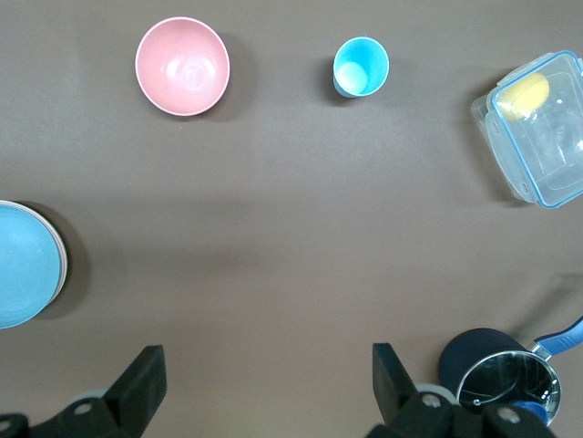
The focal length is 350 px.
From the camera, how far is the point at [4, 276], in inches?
22.8 in
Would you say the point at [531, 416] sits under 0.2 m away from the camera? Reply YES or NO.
YES
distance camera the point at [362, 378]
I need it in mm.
646 mm
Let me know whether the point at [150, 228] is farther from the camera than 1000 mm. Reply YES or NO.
NO
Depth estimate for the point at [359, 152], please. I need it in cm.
58.4 cm
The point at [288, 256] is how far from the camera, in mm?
608 mm
